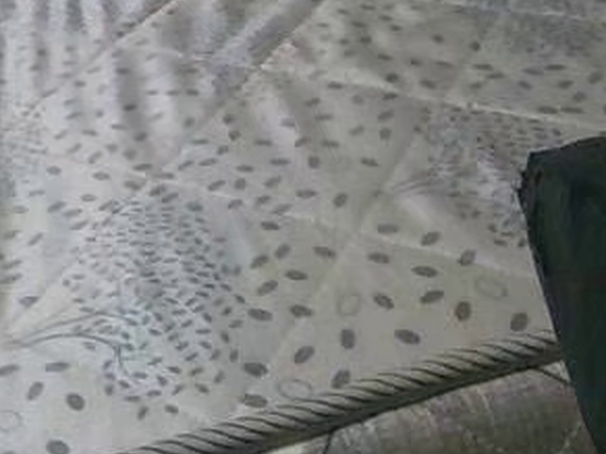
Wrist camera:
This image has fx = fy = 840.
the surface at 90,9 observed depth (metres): 0.51
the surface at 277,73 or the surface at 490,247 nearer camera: surface at 490,247
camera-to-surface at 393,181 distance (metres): 0.36
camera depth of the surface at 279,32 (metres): 0.47
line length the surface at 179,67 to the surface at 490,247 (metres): 0.20
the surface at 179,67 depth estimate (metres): 0.45
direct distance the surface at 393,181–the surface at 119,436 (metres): 0.16
